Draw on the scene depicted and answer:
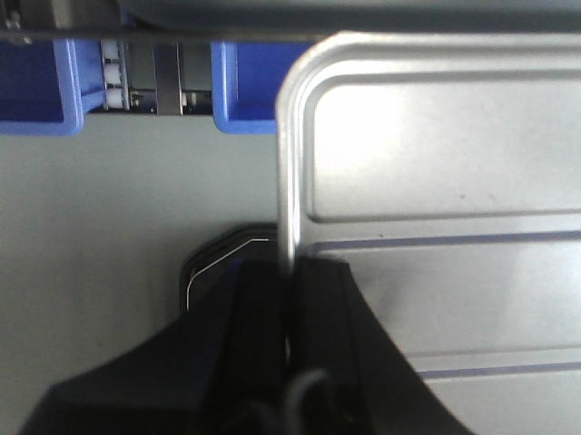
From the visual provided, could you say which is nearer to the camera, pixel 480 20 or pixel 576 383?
pixel 480 20

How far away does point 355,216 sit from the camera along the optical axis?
0.127 meters

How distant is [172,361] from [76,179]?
92.4 cm

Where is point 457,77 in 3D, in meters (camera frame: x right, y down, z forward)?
(0.048, -0.031, 0.120)

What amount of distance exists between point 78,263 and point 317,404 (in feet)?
3.243

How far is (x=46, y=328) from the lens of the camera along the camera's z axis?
97.7cm

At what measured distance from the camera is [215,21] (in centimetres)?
12.2

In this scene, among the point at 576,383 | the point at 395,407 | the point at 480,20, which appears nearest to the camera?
the point at 395,407

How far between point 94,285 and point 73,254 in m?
0.085

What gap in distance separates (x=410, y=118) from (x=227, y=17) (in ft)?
0.187

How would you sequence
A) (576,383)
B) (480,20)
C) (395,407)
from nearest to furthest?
(395,407)
(480,20)
(576,383)

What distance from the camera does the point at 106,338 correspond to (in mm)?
991

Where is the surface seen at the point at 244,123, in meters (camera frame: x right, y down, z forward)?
(-0.041, -0.088, 0.548)

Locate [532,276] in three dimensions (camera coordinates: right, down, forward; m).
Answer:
(0.079, 0.025, 0.141)

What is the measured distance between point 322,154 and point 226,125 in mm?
432

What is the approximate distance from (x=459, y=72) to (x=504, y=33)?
0.045 ft

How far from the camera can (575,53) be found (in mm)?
118

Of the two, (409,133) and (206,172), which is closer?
(409,133)

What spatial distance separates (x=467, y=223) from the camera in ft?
0.439

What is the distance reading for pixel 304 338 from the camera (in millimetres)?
81

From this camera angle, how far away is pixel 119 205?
0.919 meters

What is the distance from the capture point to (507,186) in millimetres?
132
